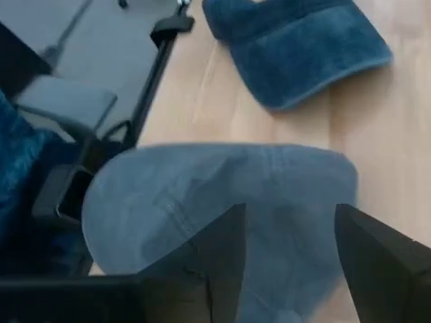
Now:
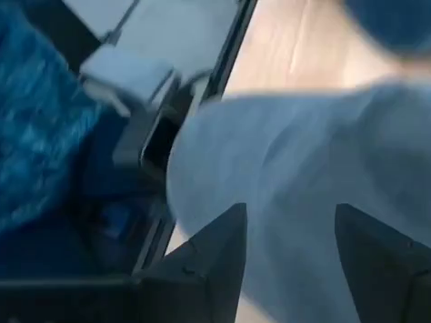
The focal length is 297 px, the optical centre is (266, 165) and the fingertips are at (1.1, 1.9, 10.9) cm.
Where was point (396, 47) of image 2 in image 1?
[270, 105]
